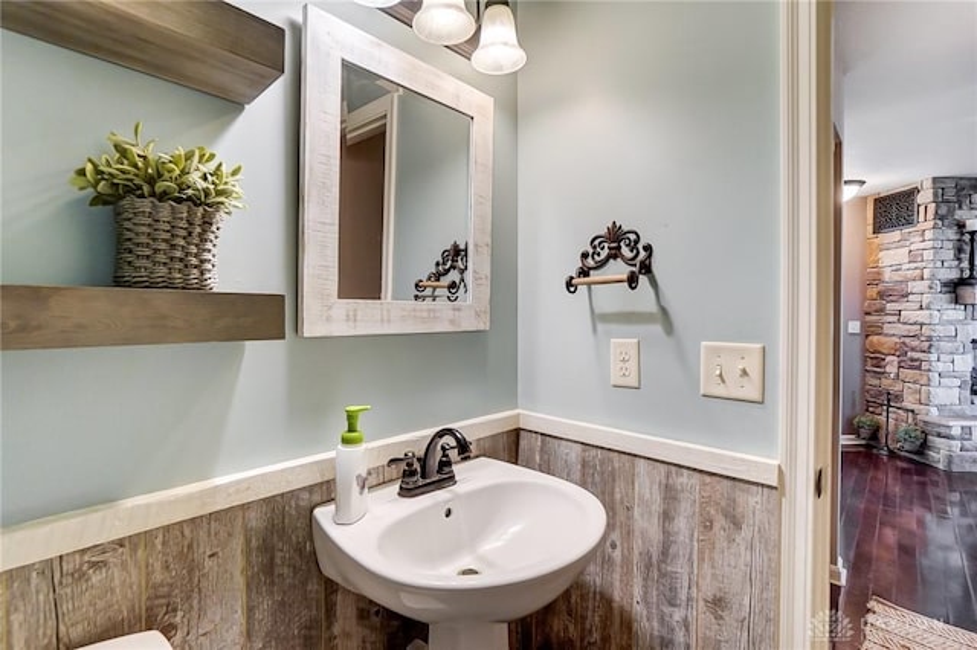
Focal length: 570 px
more distant: the white wood mirror frame located at (325, 188) or the black scrollwork towel holder located at (612, 252): black scrollwork towel holder
depth to the soap dispenser pump located at (351, 470) (cm): 101.9
straight-line distance the woven wicker basket located at (165, 244) to the black scrollwork towel holder located at (612, 252) (cm): 88.3
